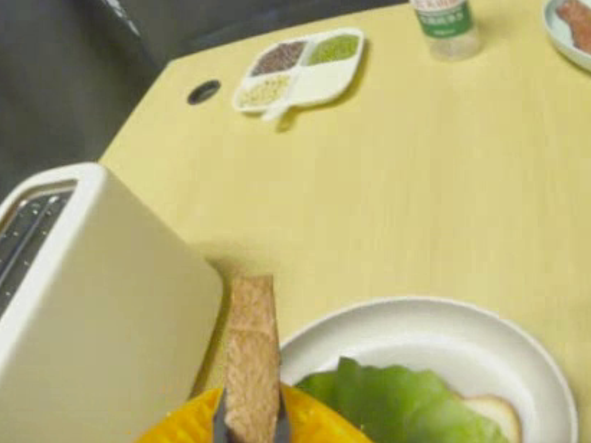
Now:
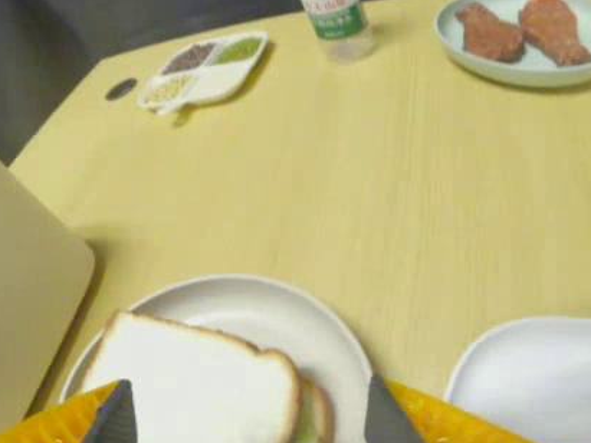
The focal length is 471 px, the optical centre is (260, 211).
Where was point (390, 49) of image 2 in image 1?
[498, 47]
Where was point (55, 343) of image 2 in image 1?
[194, 370]
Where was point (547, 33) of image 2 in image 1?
out of view
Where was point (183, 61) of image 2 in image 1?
[271, 61]
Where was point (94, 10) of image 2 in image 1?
[155, 10]
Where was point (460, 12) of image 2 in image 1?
[560, 8]
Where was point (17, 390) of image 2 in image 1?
hidden
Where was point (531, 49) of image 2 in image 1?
out of view
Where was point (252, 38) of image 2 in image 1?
[345, 35]
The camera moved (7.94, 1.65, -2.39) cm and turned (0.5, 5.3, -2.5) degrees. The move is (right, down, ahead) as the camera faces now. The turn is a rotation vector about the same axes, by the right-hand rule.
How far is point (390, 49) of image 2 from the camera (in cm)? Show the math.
Same point in image 1: (498, 47)
Lens distortion: too large to triangulate
Depth by eye ≈ 50.0 cm
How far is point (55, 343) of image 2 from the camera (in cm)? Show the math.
Same point in image 1: (194, 370)
Lens distortion: too large to triangulate
Depth by eye ≈ 33.2 cm
